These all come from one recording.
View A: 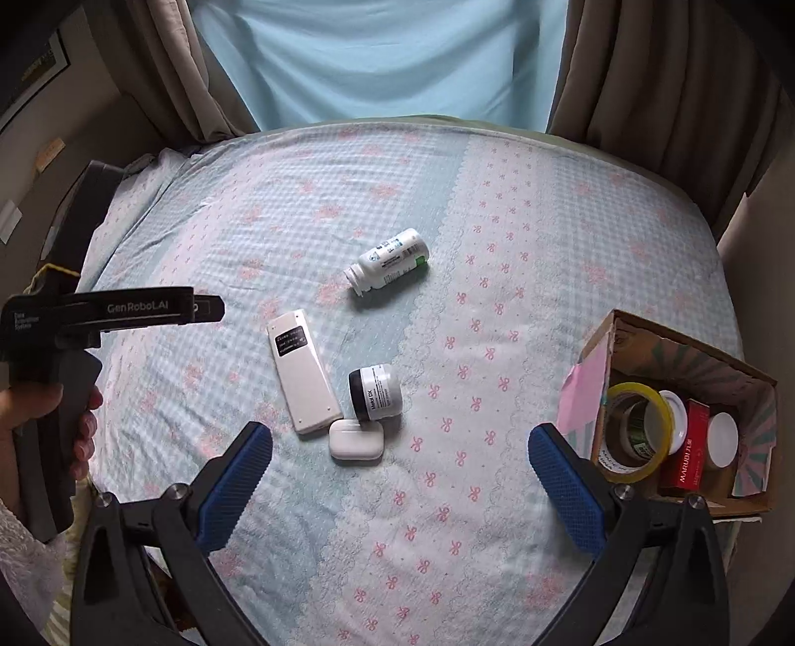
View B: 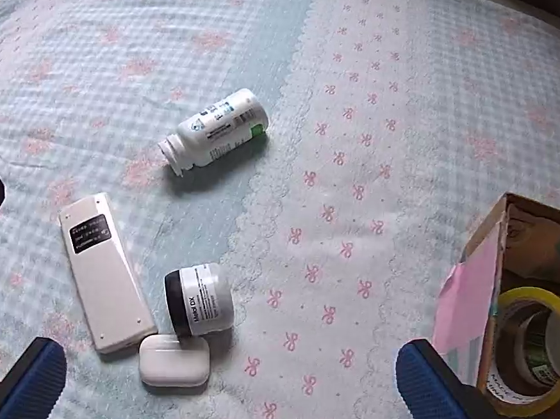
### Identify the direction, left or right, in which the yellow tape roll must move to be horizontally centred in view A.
left

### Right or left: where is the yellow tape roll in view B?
right

